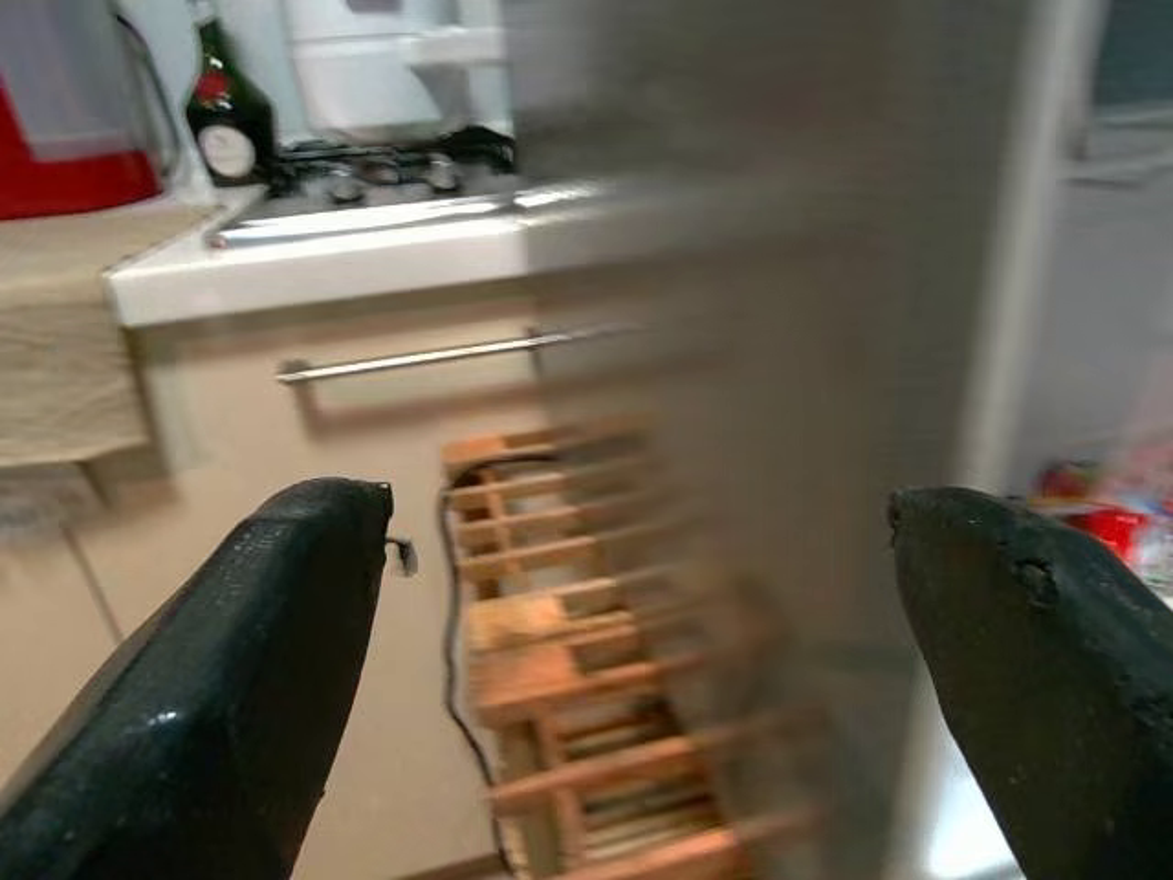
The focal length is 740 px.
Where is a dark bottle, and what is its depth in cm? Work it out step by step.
Pixel: (230, 110)
Edge pixels: (188, 106), (251, 81)
Apparent size = √((251 − 188)² + (106 − 81)²) = 68 px
Real size ≈ 7.6 cm
Depth = focal length × real size ÷ apparent size = 740 × 7.6 ÷ 68 = 82.7 cm
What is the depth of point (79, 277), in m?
0.501
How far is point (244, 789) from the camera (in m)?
0.062
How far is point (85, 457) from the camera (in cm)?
53.2
